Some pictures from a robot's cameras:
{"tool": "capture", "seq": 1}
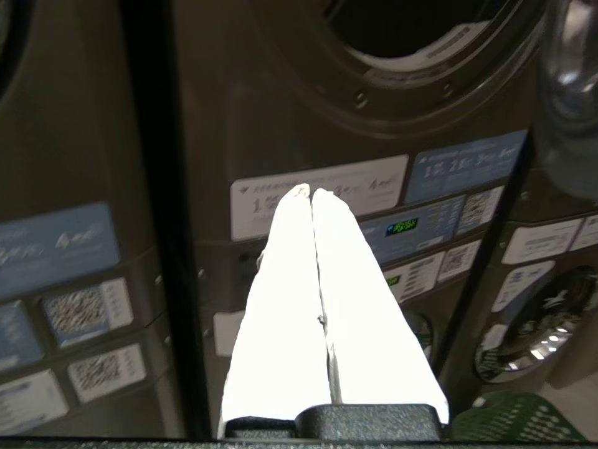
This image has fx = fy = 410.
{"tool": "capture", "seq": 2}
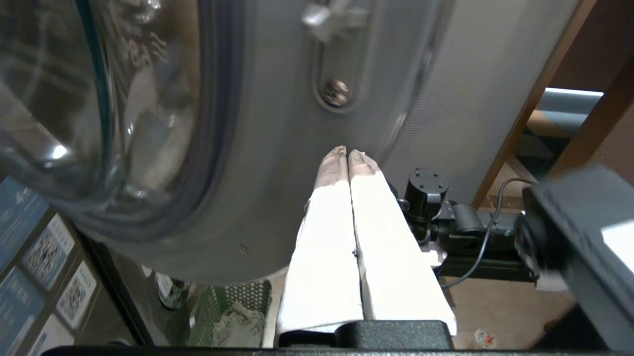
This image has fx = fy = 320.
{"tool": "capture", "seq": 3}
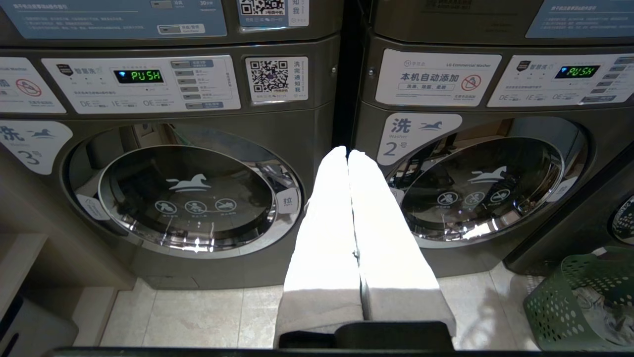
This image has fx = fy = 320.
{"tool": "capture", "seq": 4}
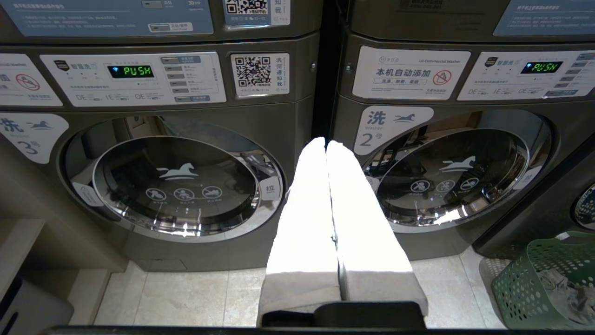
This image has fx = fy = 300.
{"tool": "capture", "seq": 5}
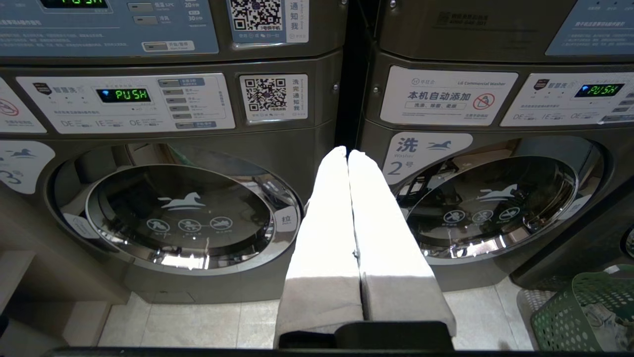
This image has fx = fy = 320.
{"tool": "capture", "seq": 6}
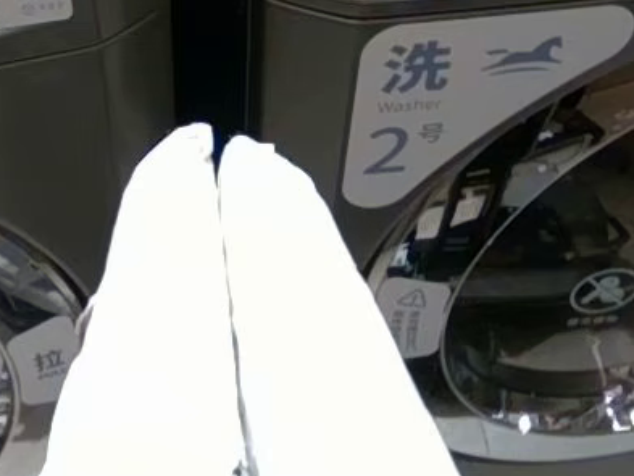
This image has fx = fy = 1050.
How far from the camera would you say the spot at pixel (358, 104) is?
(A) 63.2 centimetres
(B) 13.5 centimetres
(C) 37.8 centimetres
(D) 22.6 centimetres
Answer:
(A)
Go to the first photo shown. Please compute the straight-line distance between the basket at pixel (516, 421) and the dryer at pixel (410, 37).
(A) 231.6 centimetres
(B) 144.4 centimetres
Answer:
(B)
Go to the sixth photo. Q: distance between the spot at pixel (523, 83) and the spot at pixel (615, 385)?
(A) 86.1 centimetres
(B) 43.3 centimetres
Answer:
(B)
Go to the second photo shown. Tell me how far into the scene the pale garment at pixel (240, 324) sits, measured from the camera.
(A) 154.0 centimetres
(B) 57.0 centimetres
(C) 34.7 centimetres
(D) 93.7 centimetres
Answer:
(A)
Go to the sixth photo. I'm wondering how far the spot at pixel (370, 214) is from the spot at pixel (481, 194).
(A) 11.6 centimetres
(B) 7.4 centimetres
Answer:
(B)
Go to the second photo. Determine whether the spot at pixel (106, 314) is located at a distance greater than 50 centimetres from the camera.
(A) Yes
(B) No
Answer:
(A)
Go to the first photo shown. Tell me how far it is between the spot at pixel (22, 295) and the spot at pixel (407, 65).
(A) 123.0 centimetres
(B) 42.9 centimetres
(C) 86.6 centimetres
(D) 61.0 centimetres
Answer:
(D)
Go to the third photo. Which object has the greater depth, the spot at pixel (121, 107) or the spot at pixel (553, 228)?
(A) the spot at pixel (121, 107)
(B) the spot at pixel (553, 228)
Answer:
(B)
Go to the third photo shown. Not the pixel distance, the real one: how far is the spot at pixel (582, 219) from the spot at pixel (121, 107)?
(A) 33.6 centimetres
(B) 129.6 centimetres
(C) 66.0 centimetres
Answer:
(B)
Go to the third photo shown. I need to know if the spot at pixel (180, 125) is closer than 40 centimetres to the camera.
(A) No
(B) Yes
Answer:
(A)
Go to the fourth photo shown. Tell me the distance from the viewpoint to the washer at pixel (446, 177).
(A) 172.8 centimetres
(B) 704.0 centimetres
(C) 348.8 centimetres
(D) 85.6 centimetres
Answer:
(D)
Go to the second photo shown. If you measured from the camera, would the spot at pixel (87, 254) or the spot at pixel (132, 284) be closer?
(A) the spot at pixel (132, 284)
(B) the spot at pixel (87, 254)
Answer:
(B)
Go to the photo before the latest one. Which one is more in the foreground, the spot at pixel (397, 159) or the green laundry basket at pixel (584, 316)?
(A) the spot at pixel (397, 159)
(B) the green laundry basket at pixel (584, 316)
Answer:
(A)
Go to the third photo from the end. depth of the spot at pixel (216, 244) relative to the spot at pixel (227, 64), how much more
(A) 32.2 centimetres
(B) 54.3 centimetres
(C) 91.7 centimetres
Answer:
(B)
